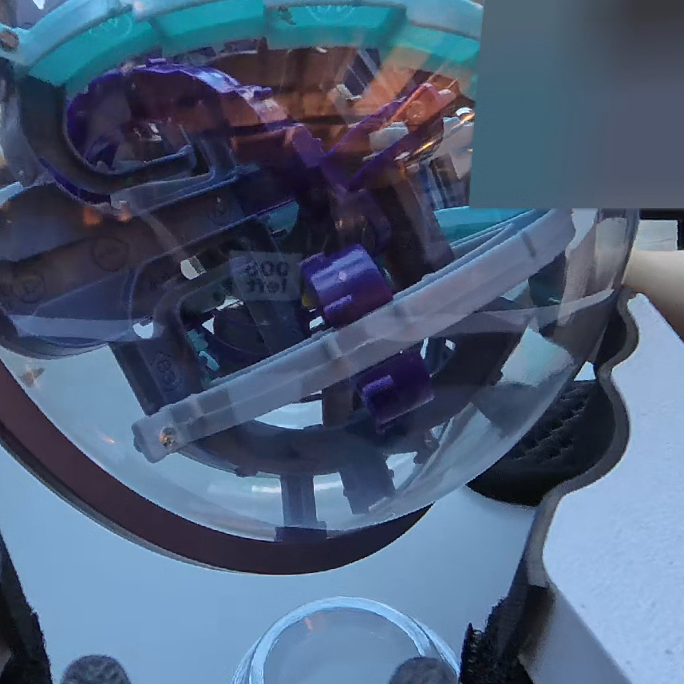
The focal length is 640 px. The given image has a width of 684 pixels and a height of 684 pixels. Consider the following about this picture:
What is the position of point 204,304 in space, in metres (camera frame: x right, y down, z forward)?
(-0.023, -0.006, 0.101)

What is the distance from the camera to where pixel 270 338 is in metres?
0.103

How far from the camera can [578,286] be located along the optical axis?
114 mm

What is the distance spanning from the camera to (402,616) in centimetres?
33.8

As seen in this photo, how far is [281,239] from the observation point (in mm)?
103

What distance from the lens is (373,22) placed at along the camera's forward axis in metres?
0.100

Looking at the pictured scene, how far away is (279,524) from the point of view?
111mm

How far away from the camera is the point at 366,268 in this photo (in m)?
0.101

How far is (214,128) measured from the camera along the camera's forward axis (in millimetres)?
99

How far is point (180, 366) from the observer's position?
0.101 meters
